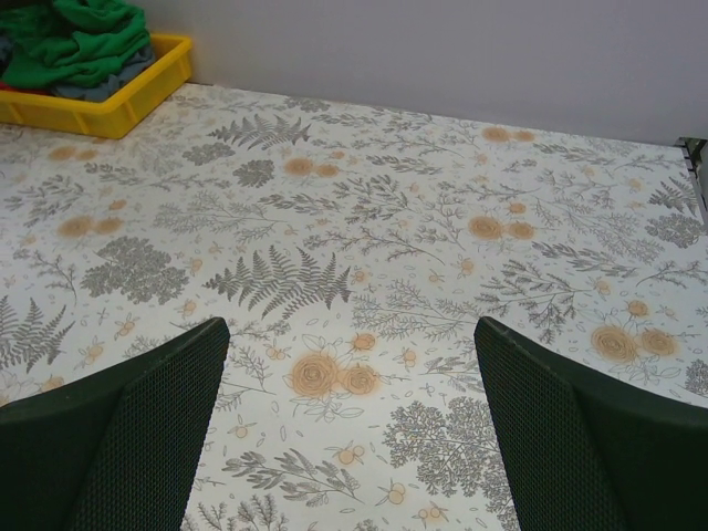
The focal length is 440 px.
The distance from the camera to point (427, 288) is 45.2 cm.
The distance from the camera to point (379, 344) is 41.0 cm.
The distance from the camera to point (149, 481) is 9.4 cm.
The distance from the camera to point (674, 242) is 48.2 cm.
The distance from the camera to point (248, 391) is 38.2 cm.
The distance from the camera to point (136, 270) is 47.9 cm.
